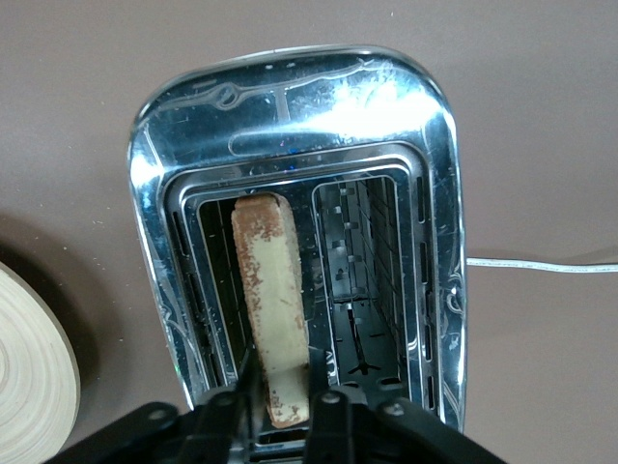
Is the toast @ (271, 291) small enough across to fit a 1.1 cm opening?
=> No
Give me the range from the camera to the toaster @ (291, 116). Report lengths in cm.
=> ~15.4 cm
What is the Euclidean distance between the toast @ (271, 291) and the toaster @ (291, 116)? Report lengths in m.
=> ~0.072 m
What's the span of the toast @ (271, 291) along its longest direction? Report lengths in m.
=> ~0.095 m
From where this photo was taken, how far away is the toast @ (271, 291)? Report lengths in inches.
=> ~5.8 in
